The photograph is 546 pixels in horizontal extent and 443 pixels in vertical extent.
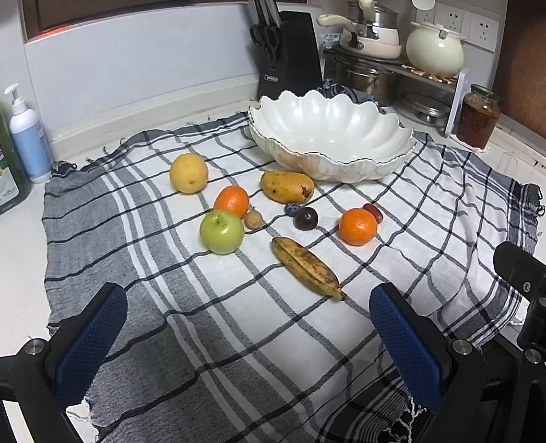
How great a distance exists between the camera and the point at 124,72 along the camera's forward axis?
1.558 ft

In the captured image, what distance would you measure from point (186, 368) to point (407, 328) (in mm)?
208

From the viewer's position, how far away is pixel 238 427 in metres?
0.192

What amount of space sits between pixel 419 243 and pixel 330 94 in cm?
49.2

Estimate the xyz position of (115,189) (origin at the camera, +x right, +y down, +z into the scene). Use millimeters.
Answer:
(-242, -47, 408)

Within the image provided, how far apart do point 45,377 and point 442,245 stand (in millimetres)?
417

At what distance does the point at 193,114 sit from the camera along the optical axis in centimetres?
62.4

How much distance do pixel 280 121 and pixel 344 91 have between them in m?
0.256

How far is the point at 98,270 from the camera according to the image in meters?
0.294

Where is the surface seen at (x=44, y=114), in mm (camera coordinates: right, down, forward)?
(-428, -196, 406)

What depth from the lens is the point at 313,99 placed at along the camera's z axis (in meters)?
0.568

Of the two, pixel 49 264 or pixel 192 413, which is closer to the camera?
pixel 192 413

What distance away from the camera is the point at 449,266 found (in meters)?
0.325

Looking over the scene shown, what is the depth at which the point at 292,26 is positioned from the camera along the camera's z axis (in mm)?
537

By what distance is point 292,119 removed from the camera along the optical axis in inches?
21.82

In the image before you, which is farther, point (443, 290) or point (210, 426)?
point (443, 290)

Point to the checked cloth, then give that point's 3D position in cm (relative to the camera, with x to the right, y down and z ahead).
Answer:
[434,259], at (20.5, 5.1, 33.3)

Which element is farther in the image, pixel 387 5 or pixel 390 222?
pixel 387 5
